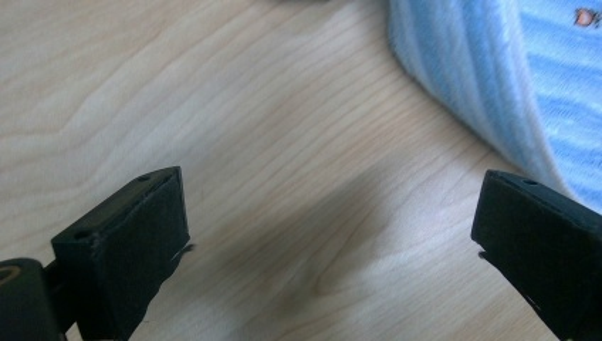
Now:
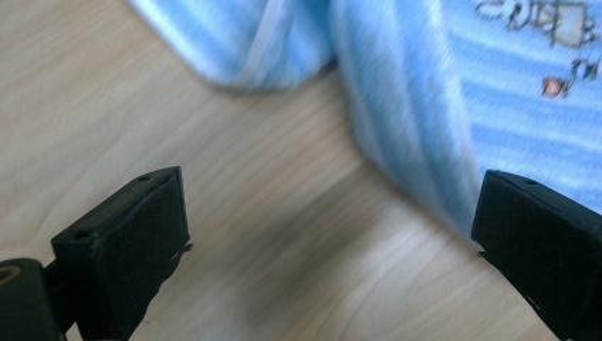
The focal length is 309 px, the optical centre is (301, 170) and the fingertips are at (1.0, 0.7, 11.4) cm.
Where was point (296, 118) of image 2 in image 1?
[335, 28]
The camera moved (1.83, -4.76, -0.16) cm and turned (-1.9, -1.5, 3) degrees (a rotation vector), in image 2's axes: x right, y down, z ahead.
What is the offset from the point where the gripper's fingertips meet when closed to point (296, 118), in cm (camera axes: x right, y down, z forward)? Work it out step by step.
Same point in image 1: (335, 28)
Lens distortion: small
With the camera's turn undone = (335, 28) rotated by (1.9, 1.5, -3) degrees = (336, 13)
Shift in y = 13 - 118 = -105 px
Pixels from centre = 13 - 170 = -157 px
Depth = (focal length · move down - pixels from centre · move ahead) / shift = (309 · (-4.76) - (-157) · (-0.16)) / (-105) = (-1470.84 - 25.12) / (-105) = -1495.96 / (-105) = 14.2 cm
Right of the camera = (x - centre x) · depth / focal length = (296 - 301) · 14.2 / 309 = -0.2 cm
Down from the camera = (y - centre y) · depth / focal length = (118 - 170) · 14.2 / 309 = -2.4 cm
From the fingertips = (right, down, depth) - fingertips = (-0.2, -2.4, 14.2) - (1.0, 0.7, 11.4) = (-1.2, -3.1, 2.8) cm
Between the fingers? no
